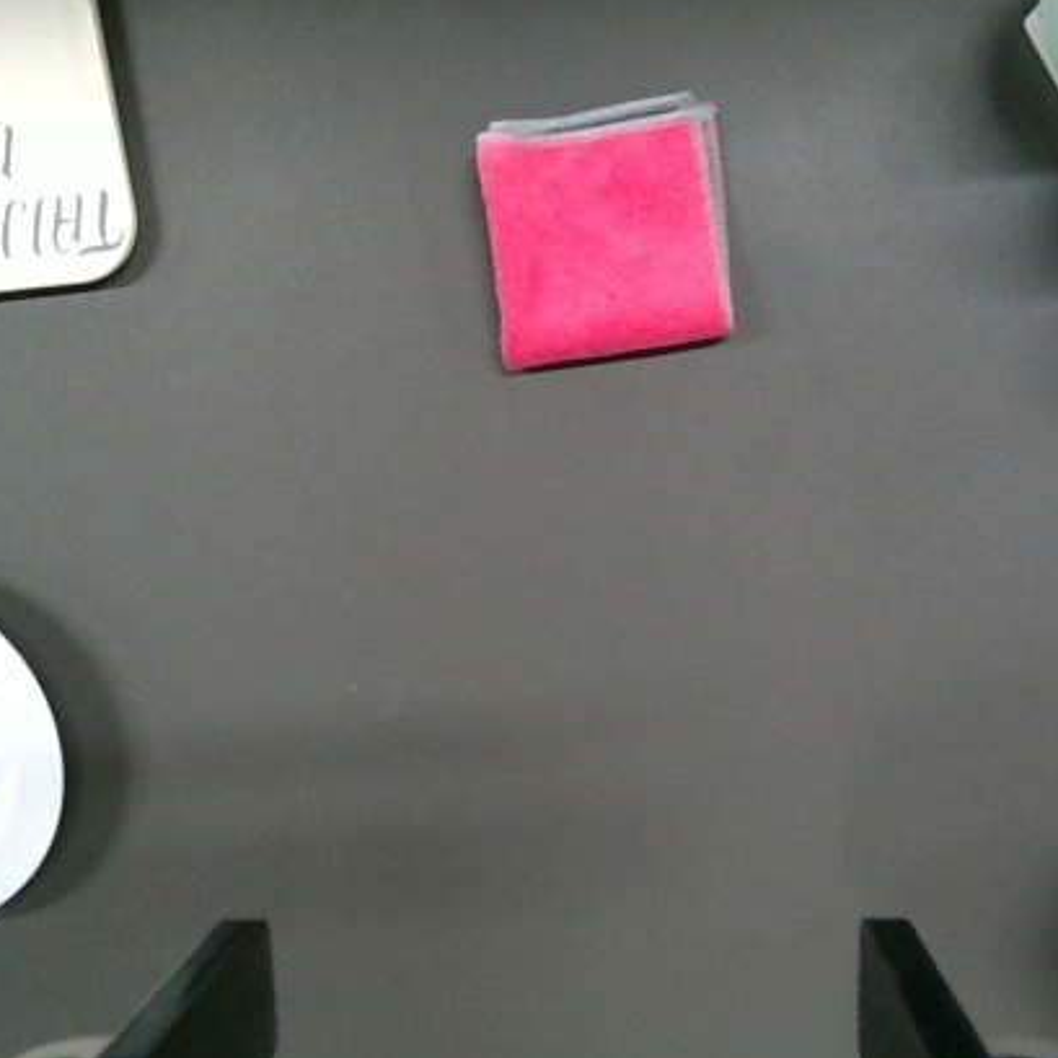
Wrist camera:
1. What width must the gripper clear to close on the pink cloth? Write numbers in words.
Twelve centimetres
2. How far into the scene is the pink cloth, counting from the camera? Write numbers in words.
Fifty-one centimetres
